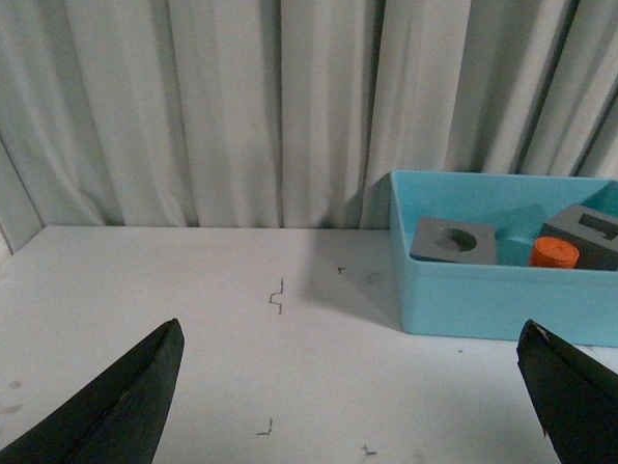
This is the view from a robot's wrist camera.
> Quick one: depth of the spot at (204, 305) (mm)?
504 mm
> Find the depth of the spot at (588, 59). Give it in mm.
502 mm
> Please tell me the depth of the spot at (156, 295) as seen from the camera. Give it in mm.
519 mm
